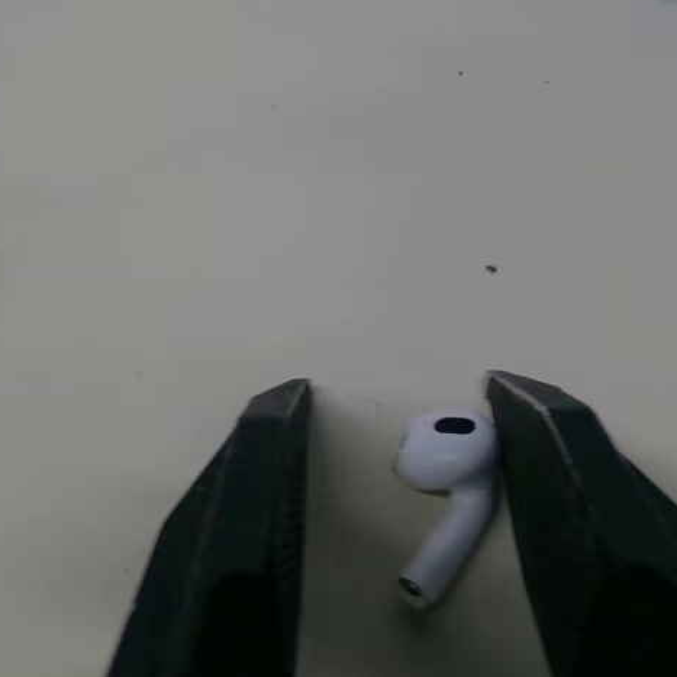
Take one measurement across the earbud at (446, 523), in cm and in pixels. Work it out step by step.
Actual size ≈ 2.8 cm
Edges: (446, 410), (446, 590)
Apparent size = 590 − 410 = 180 px
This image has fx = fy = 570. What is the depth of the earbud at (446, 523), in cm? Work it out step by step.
Depth = focal length × actual size ÷ apparent size = 570 × 2.8 ÷ 180 = 8.9 cm
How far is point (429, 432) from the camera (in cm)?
9.0
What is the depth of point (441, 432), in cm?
8.9
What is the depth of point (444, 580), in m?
0.085
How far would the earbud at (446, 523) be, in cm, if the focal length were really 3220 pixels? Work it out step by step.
Depth = focal length × actual size ÷ apparent size = 3220 × 2.8 ÷ 180 = 50.1 cm
